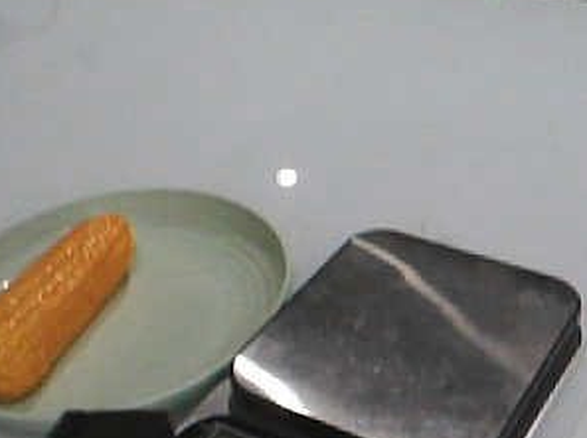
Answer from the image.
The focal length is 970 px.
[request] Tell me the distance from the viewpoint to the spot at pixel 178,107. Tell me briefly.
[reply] Approximately 78.6 centimetres.
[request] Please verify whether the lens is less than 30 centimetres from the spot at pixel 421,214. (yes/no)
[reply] no
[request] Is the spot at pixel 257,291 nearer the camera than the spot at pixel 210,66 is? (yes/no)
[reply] yes
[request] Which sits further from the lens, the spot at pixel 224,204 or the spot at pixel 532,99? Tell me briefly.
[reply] I'd go with the spot at pixel 532,99.
